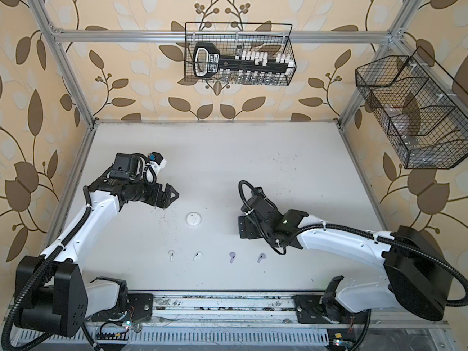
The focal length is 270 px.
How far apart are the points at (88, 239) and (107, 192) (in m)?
0.12
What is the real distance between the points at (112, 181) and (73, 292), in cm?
24.3
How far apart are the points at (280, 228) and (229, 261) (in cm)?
29.8
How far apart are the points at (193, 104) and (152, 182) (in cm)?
55.8
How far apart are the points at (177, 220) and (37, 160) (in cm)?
51.0
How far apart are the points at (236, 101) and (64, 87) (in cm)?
72.2
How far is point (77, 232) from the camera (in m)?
0.47
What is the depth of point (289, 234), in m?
0.59
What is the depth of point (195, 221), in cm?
90.4
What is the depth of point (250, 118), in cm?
123.9
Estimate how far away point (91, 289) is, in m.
0.54
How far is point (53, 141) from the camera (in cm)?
98.7
